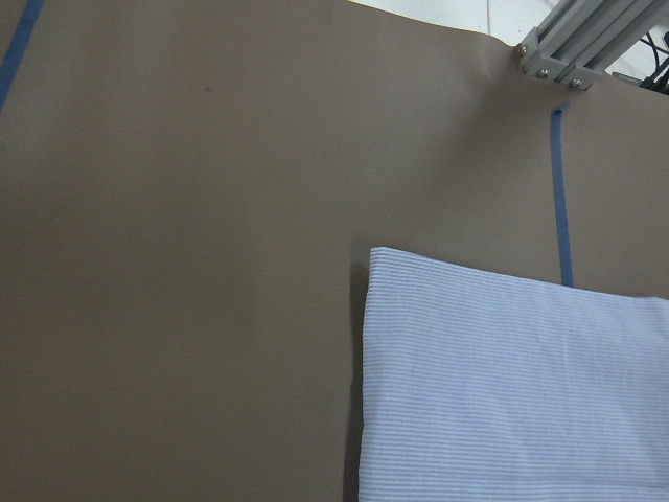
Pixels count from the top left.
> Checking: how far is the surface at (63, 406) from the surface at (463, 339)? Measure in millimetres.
About 237 mm.
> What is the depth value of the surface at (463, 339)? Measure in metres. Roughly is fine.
0.32 m from the camera.
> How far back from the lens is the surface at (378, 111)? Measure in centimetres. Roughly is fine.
The surface at (378, 111) sits about 36 cm away.
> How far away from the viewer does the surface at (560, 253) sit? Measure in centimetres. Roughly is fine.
About 36 cm from the camera.
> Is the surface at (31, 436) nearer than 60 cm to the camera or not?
Yes.
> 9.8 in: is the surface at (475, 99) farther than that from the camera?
Yes.
